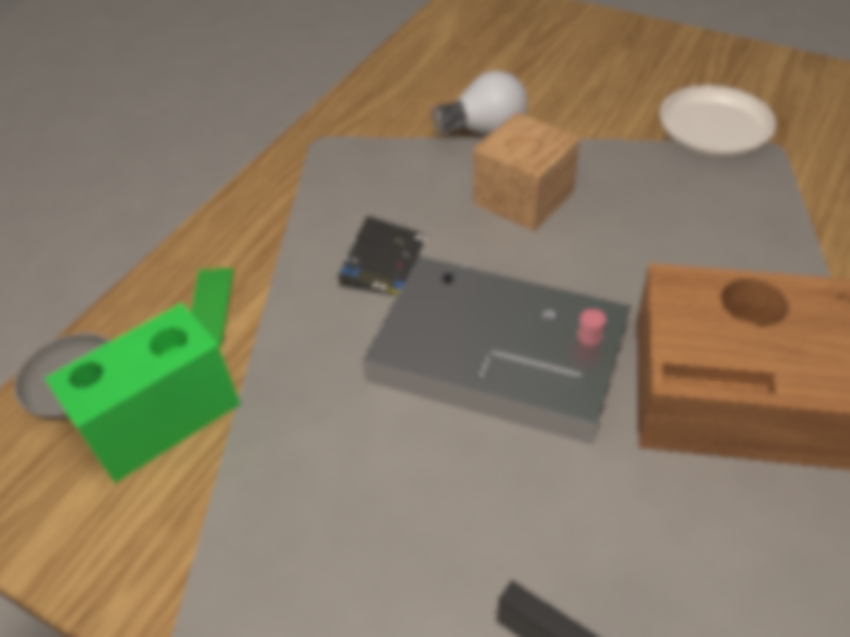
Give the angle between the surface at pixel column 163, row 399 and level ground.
90 degrees
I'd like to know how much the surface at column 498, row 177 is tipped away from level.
89 degrees
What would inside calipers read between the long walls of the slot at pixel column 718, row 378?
1.6 centimetres
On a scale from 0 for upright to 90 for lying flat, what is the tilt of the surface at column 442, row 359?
90 degrees
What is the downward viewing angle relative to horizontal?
48 degrees
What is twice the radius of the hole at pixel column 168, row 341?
2.4 centimetres
